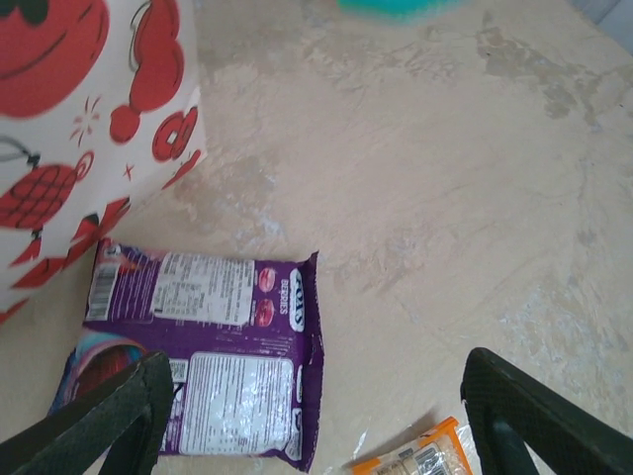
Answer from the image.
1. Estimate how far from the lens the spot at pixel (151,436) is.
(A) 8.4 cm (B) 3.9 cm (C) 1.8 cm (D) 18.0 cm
(A)
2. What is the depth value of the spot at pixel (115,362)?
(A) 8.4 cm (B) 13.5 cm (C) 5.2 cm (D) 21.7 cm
(D)
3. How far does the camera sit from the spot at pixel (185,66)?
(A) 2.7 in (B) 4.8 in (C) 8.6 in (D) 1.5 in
(C)
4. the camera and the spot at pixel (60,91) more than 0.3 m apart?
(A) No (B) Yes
(A)
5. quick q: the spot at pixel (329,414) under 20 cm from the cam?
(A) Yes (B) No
(B)
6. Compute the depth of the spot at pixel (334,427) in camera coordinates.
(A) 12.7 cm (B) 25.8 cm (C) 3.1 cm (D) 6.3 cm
(B)
